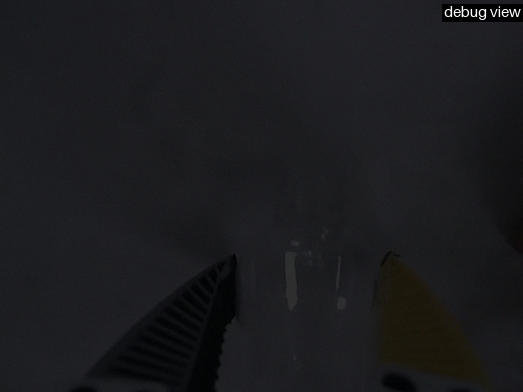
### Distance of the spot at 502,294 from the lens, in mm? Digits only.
151

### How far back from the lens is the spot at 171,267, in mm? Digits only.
136

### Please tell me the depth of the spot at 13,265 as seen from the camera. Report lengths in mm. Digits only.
131

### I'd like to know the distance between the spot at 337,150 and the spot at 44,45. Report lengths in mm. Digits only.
96

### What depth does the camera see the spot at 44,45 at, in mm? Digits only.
109

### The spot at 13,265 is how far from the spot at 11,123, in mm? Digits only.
51

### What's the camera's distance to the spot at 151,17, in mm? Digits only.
109

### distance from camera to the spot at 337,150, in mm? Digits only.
126

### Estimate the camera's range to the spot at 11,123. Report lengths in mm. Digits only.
116

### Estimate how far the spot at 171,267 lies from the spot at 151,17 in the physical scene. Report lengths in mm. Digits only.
83

